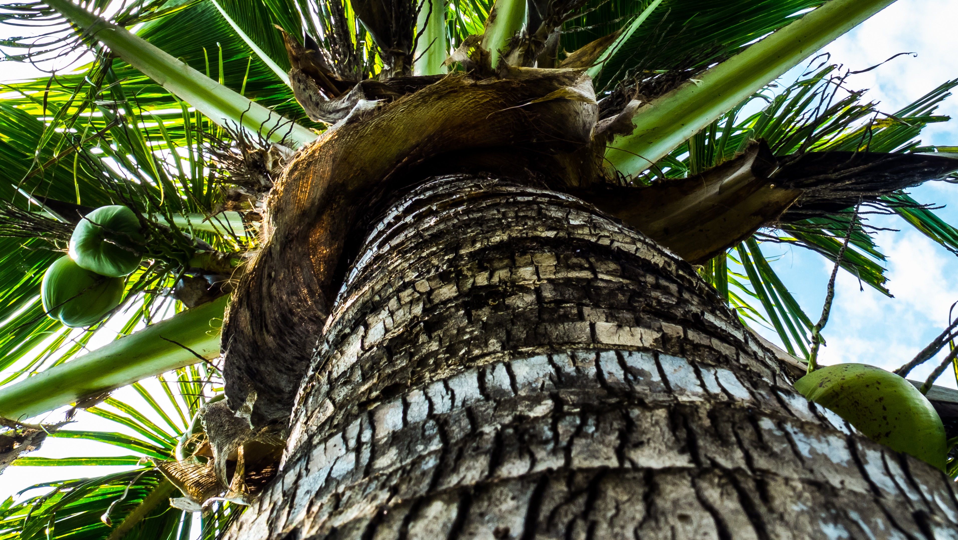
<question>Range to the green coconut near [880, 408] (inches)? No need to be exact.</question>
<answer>Roughly 39in</answer>
